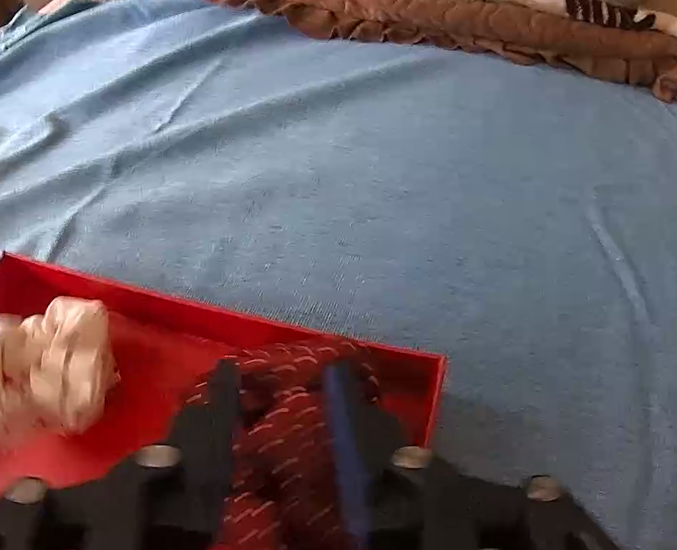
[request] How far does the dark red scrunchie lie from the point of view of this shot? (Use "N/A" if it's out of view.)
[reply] 4.7 in
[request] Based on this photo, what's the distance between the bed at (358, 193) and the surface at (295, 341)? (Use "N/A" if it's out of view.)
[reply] 4.3 in
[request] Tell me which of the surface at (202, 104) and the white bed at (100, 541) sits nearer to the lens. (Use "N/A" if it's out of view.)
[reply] N/A
